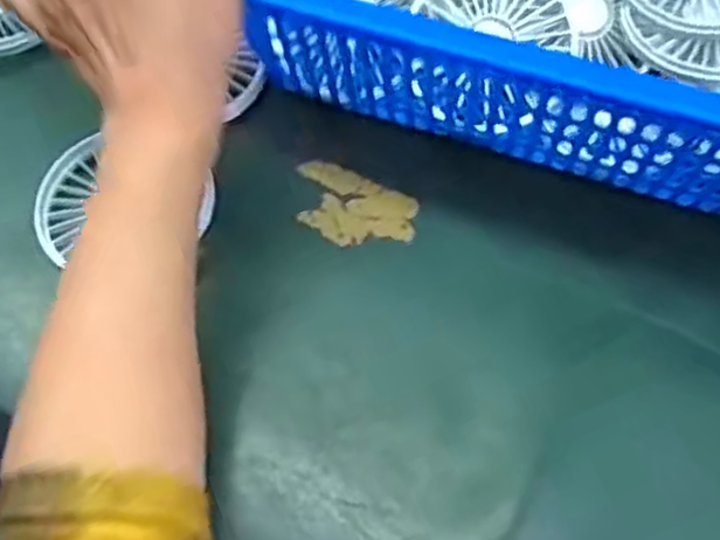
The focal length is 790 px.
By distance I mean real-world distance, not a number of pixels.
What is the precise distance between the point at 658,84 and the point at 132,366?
0.23 metres

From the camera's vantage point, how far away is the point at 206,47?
30.9 centimetres

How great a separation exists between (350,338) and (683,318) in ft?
0.54

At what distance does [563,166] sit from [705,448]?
0.495ft

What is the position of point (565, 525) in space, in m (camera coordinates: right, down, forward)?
(0.090, 0.111, 0.349)

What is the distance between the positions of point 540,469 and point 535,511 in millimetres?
18

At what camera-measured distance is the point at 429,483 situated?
13.90 inches

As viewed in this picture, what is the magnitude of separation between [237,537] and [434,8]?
272mm

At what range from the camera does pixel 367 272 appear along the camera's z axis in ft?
1.29

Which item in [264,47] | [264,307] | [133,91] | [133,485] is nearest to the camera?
[133,485]

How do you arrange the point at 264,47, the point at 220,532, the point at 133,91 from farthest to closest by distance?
the point at 264,47 > the point at 220,532 > the point at 133,91

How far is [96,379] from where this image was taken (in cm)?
29.0

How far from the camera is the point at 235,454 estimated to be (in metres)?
0.35

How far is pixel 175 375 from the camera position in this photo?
314mm

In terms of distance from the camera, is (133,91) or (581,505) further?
(581,505)

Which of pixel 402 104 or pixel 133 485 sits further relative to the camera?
pixel 402 104

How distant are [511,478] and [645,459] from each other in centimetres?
6.4

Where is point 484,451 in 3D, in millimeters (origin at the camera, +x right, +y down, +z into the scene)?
(56, 81, 359)

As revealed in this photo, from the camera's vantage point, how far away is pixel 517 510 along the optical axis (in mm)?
350

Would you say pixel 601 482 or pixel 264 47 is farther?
pixel 264 47

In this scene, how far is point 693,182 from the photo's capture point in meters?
0.37

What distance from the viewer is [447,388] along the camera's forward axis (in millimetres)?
368

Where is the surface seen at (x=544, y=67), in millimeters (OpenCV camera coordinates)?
(72, -80, 308)
